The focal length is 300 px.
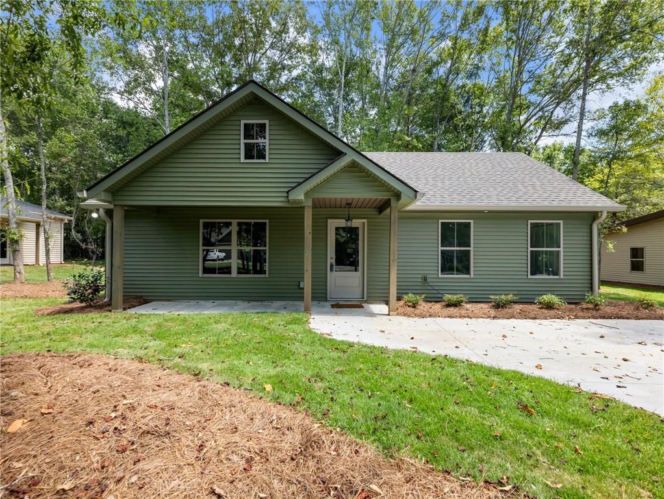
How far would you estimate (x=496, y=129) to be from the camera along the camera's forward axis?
19.9m

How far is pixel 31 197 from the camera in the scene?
78.2 ft

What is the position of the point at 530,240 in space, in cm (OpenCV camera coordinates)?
(602, -27, 923)

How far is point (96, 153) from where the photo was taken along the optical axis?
20.3 m

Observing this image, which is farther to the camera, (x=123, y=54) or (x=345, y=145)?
(x=123, y=54)

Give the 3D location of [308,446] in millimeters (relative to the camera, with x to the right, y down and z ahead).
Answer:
(-185, 1578, 2436)

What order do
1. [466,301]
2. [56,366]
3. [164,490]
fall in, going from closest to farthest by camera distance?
[164,490] < [56,366] < [466,301]

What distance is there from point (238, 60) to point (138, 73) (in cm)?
626

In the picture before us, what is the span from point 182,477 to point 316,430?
1.03 meters

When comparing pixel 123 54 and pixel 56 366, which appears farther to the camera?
pixel 123 54

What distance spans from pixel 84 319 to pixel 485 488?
7.59m

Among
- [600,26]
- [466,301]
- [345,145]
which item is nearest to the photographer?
[345,145]

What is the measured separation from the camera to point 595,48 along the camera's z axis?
595 inches

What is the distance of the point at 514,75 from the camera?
63.6ft

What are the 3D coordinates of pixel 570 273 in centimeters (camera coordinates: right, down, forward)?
(718, 73, 915)

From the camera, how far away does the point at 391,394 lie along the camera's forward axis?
10.8ft

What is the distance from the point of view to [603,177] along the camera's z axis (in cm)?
1683

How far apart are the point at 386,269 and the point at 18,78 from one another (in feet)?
27.2

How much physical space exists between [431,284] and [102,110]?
25.7 m

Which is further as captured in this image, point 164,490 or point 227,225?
point 227,225

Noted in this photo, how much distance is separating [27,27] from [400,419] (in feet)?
20.6

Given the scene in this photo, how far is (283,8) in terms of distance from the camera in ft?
65.1

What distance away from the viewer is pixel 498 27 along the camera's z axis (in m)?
19.3
